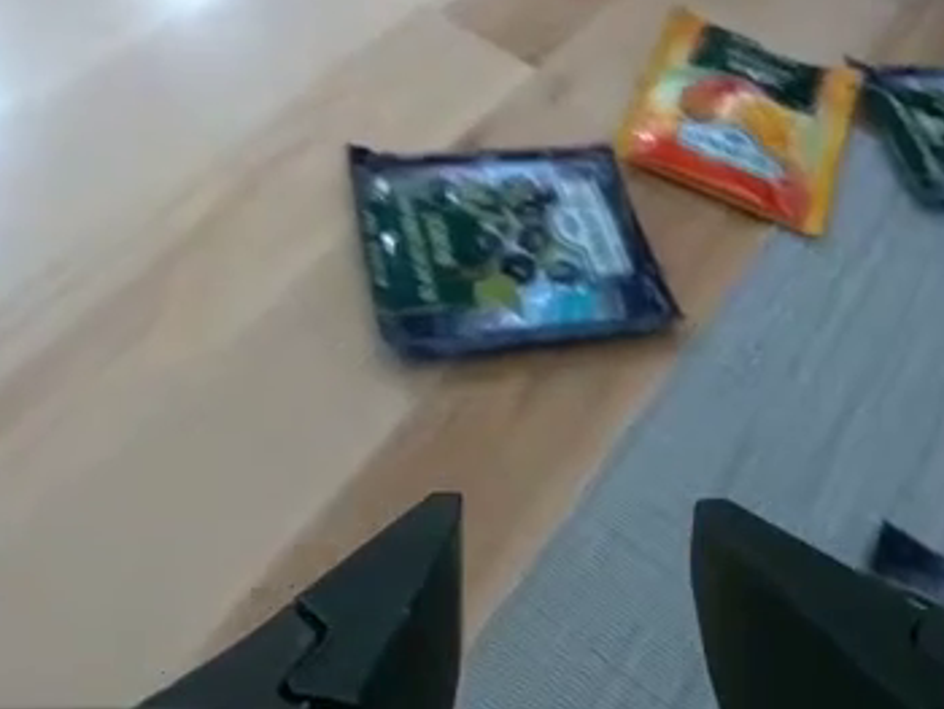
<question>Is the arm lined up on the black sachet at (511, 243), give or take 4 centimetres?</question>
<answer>yep</answer>
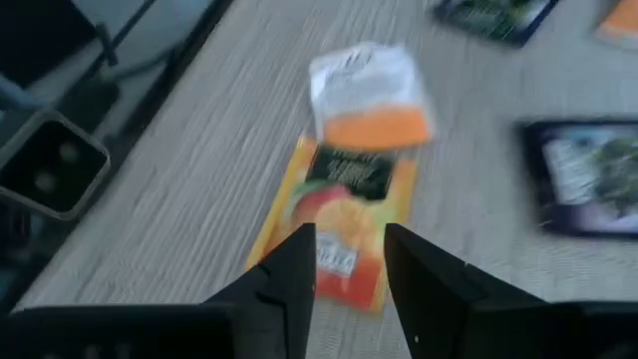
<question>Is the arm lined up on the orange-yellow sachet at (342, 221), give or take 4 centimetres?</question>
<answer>yep</answer>
